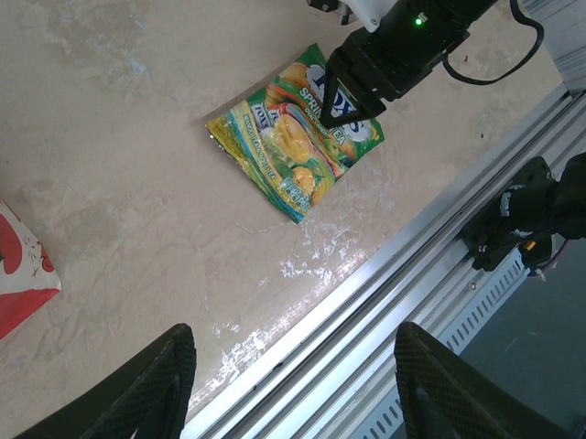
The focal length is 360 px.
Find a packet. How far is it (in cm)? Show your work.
Position in the image: (273, 133)
Edges: (262, 88), (335, 181)
Apparent size = √((335 - 262)² + (181 - 88)²) = 118 px
Actual size ≈ 12.2 cm
Distance = focal length · actual size / apparent size = 360 · 12.2 / 118 = 37.2 cm
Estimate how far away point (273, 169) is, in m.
0.36
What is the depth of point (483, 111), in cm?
50.6
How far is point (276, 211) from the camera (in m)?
0.38
